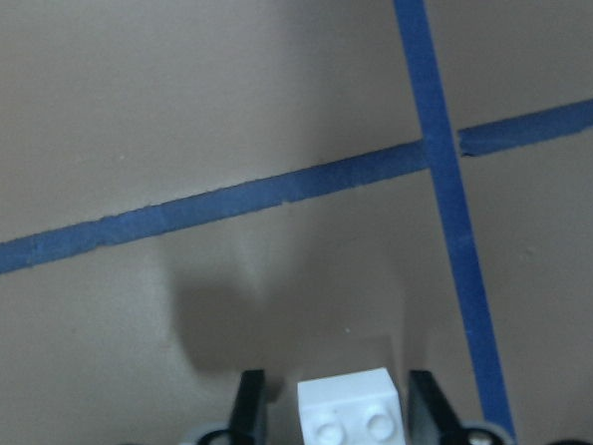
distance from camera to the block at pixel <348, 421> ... 146 millimeters
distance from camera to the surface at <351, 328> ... 162 millimeters
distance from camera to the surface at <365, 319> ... 162 millimeters
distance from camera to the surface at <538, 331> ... 164 millimeters
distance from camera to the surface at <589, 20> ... 154 millimeters
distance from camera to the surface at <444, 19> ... 153 millimeters
